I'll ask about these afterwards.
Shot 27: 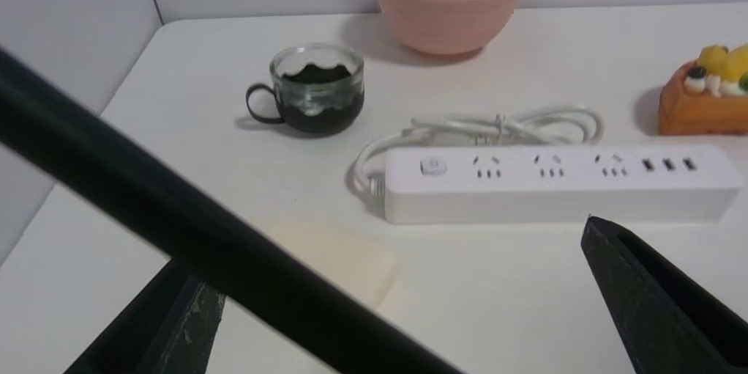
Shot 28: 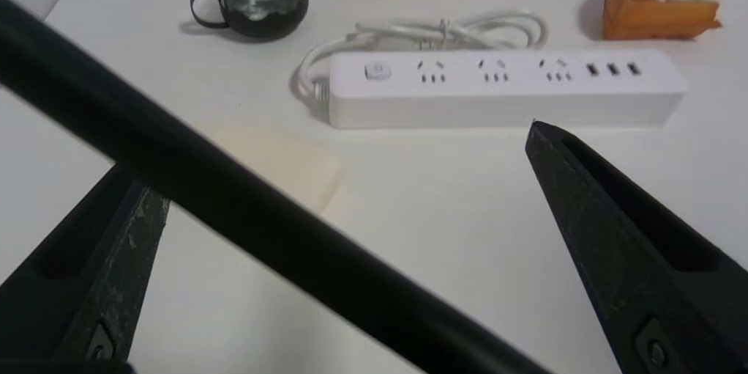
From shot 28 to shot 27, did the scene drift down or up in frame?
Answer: down
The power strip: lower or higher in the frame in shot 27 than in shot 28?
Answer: lower
